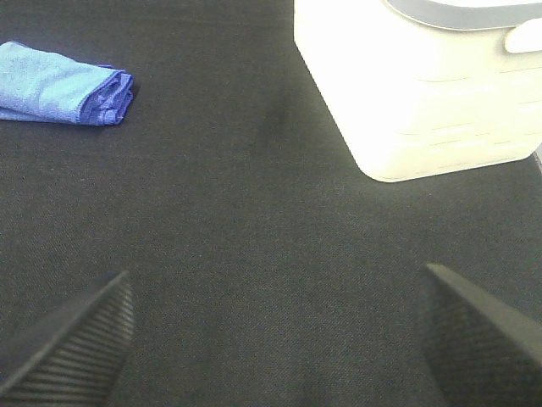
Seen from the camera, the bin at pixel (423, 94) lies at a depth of 35 cm.
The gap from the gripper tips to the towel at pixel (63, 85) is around 45 cm.
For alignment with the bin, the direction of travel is right.
